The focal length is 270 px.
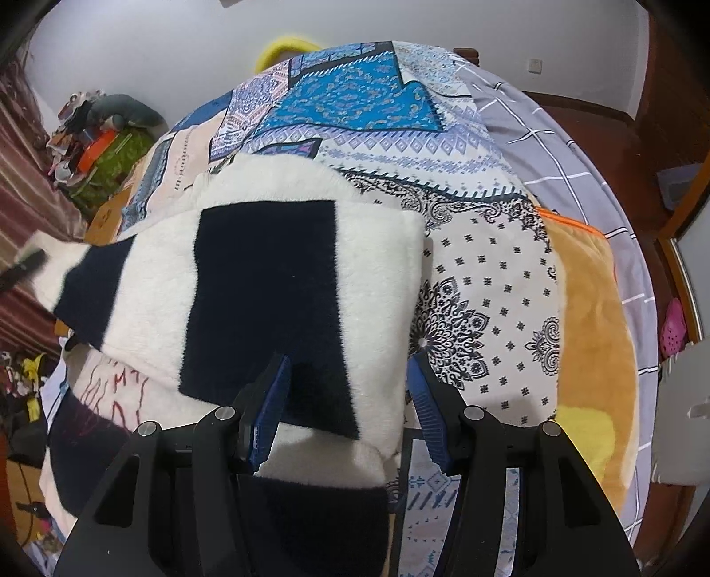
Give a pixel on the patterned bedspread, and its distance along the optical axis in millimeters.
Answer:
(479,284), 199 millimeters

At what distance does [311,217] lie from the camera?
0.574 feet

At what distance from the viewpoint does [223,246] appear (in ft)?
0.559

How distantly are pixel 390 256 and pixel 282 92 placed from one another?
0.511 metres

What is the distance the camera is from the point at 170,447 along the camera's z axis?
61mm

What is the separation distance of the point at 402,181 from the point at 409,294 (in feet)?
0.409

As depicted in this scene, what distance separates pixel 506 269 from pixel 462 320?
0.193 ft

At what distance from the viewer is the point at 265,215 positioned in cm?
17.6

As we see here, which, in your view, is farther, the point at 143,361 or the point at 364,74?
the point at 364,74

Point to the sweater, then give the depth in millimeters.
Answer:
[288,284], 155 millimeters

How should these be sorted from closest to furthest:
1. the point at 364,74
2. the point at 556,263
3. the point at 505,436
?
the point at 505,436 < the point at 556,263 < the point at 364,74

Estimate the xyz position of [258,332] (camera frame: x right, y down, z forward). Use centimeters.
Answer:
(-4.8, 2.1, 14.4)

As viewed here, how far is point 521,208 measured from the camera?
0.688ft

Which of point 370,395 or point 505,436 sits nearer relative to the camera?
point 505,436

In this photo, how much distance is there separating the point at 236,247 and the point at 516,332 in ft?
0.708

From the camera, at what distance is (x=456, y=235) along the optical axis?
0.693ft

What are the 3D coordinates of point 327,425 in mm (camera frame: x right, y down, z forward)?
(-10, 68, 130)

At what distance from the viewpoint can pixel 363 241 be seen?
0.169m

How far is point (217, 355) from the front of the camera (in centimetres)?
14.0
